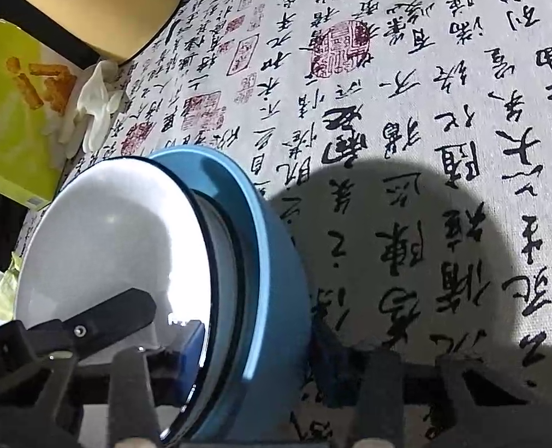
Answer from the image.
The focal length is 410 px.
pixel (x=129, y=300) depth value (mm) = 161
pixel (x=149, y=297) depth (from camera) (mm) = 169
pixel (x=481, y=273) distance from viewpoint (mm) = 145
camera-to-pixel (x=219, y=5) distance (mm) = 404
